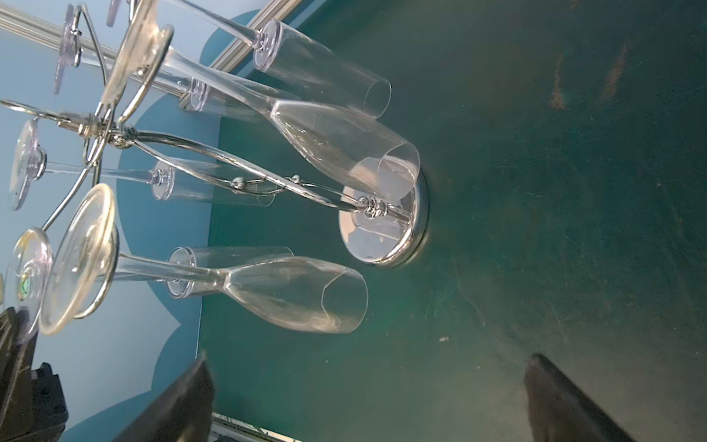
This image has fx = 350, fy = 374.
Depth of point (x=13, y=328) from the viewer?
Its depth is about 0.244 m.
I'm trying to tell which is farther from the camera, point (x=629, y=217) or point (x=72, y=303).
point (x=629, y=217)
Of point (x=569, y=198) and point (x=388, y=341), which one is farther from the camera?
Looks like point (x=388, y=341).
How far does the camera sit from point (x=430, y=128)?
Depth: 0.431 m.
Measure the straight-line distance from point (x=569, y=198) to point (x=388, y=341).
Around 0.252 m.
How much distance separates the camera from point (x=517, y=131)?
0.351 m.
